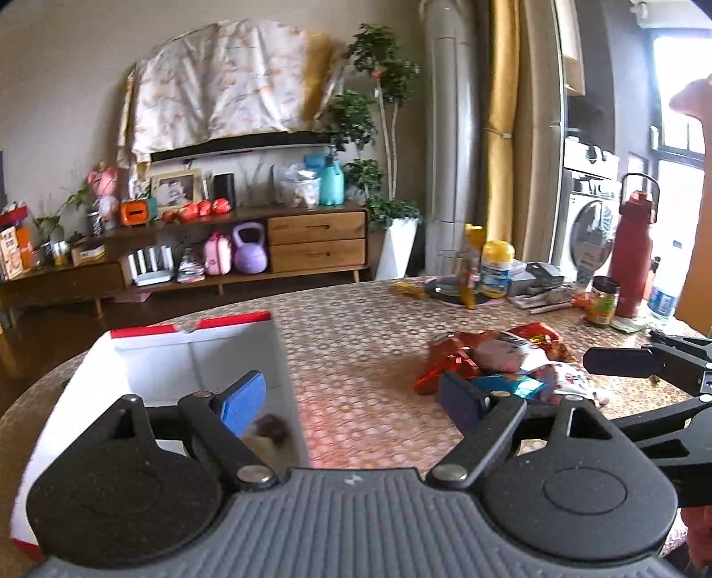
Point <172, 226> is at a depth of 1.46m.
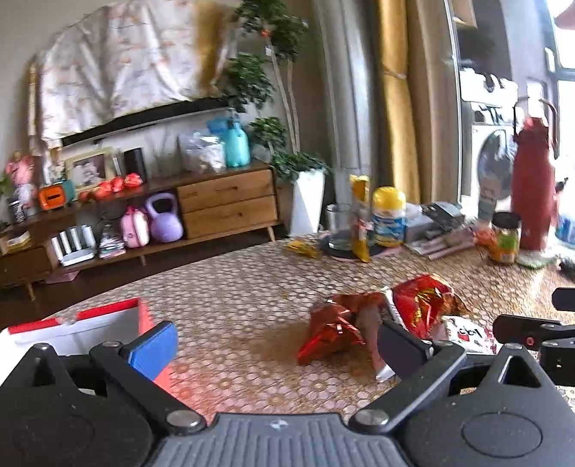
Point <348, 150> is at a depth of 1.70m.
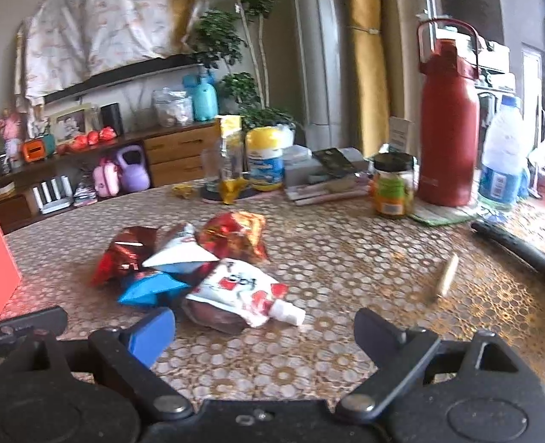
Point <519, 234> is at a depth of 0.36m.
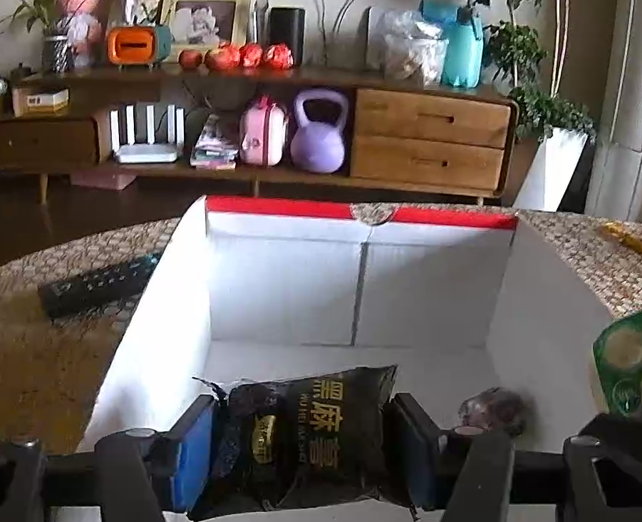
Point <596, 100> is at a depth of 1.67m.
